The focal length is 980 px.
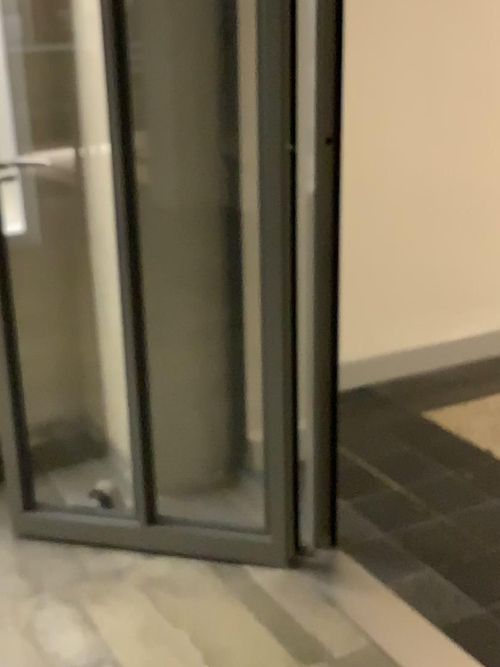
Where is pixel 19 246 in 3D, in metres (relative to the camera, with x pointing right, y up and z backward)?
(-0.74, 0.28, -3.11)

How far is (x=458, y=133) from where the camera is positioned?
3.74 meters

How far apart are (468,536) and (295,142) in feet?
3.96

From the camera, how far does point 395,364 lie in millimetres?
3909

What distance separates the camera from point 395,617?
2386 mm

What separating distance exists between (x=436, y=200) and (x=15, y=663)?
235cm

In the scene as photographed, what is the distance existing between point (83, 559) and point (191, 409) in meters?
0.53

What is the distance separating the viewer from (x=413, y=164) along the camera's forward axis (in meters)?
3.69

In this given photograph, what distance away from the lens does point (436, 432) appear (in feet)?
11.1

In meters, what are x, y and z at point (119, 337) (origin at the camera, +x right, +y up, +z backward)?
(-0.34, -0.01, -2.53)

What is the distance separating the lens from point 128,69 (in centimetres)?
259

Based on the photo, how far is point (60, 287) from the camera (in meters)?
3.25

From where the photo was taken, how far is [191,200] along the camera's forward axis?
267cm

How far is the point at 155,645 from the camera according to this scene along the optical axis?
90.6 inches

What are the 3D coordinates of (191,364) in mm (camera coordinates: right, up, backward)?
(-168, -89, -2817)

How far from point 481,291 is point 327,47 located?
79.8 inches
